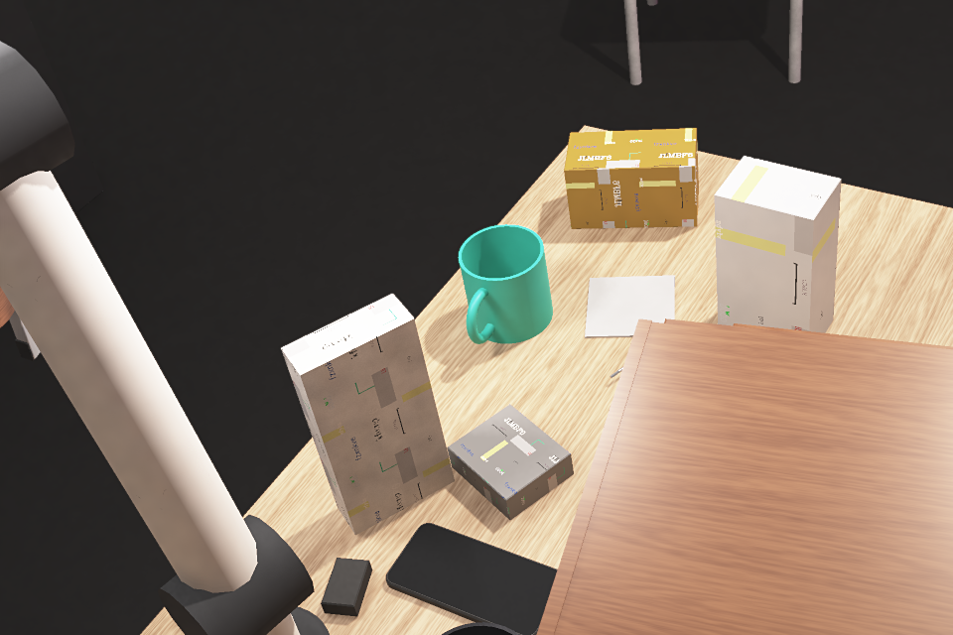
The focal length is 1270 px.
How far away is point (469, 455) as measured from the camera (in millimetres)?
1121

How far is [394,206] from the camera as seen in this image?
2911 millimetres

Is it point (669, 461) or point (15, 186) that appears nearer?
point (669, 461)

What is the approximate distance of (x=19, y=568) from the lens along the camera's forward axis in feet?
7.510

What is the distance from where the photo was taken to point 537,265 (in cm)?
121.3

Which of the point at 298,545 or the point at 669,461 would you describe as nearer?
the point at 669,461

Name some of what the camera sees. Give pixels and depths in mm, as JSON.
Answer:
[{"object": "box", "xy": [510, 461], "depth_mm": 1108}, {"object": "phone", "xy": [473, 578], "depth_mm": 1049}]

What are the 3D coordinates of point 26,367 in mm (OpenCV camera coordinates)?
(-954, 106, 2691)

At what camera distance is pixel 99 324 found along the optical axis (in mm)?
774

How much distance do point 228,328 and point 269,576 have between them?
1.824 m

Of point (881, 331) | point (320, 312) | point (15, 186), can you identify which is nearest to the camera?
point (15, 186)

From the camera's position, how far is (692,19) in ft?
10.866

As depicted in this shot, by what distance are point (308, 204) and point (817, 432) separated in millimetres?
2549

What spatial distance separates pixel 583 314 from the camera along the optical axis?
1274 mm

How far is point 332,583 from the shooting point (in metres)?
1.057

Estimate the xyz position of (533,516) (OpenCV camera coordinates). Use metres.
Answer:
(0.049, 0.172, 1.098)

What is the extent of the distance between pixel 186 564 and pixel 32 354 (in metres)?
0.357

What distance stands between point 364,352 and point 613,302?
363 millimetres
